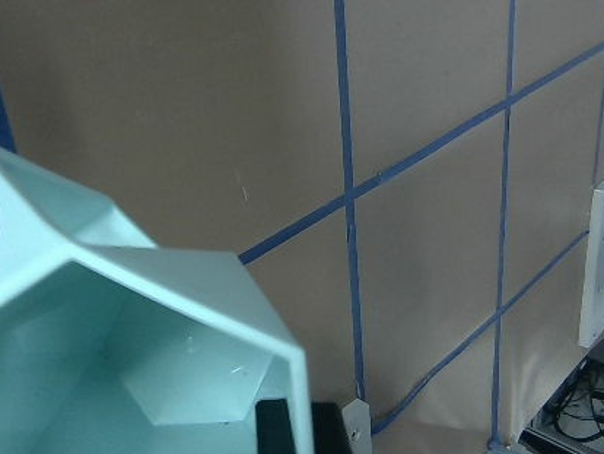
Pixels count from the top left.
What is the depth value of the spot at pixel <504, 337>? Roughly is fine. Don't use digits.
Eighty-one centimetres.
Camera-to-spot at pixel <108, 311> range? Roughly is fine. Don't use digits.
Twenty-two centimetres.
Tell me the distance between the camera and the spot at pixel <73, 257>. Roughly is fine. Don't use digits.
Thirteen centimetres.
depth from camera for the spot at pixel <397, 316>
Roughly is fine. Don't use digits.
Sixty-one centimetres.
Need depth of the spot at pixel <162, 370> from the camera. Roughly is fine. Don't use digits.
Twenty-two centimetres.
Do you think the spot at pixel <571, 302> or the spot at pixel <546, 241> is closer to the camera?
The spot at pixel <546, 241>.
Please give distance of the spot at pixel <162, 370> from the spot at pixel <397, 316>. Roughly is fine. Don't use digits.
Forty-one centimetres.
